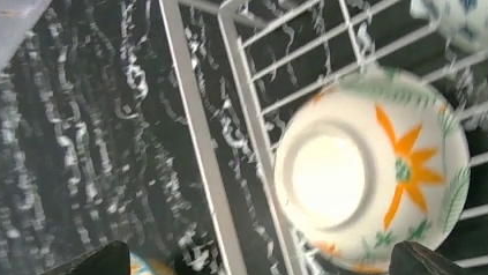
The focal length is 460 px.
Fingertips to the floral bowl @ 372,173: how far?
9.3 centimeters
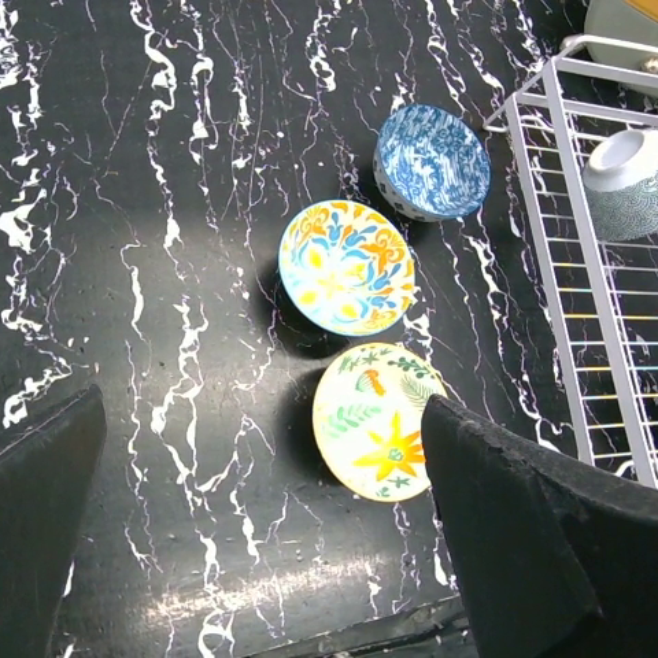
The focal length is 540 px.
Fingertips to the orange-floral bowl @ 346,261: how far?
36.4 centimeters
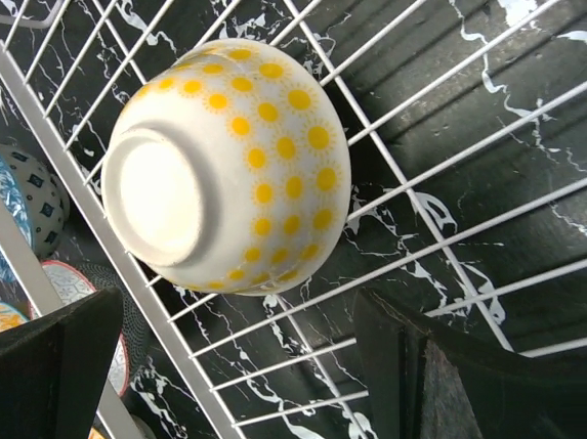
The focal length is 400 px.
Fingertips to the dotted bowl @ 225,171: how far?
4.5 centimeters
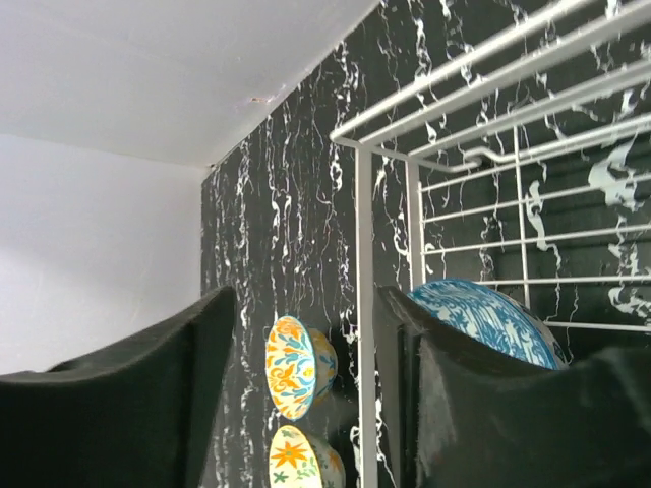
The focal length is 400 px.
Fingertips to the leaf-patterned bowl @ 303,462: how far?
41.6 centimeters
